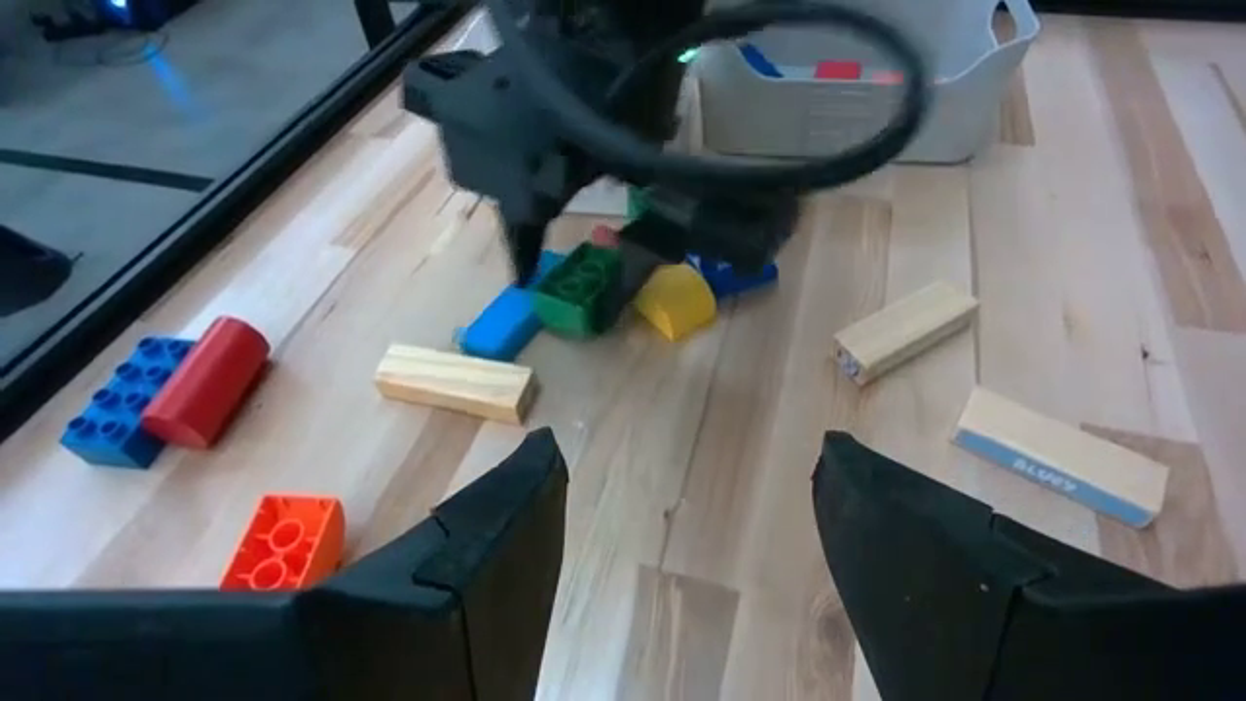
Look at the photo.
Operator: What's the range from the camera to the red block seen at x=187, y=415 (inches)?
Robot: 11.2 inches, roughly.
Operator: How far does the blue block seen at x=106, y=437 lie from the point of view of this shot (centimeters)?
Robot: Looks like 28.0 centimeters.
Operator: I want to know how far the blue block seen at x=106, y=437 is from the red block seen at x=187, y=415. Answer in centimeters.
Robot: That's roughly 3.5 centimeters.
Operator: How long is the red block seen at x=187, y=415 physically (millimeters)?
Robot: It's 64 millimeters long.
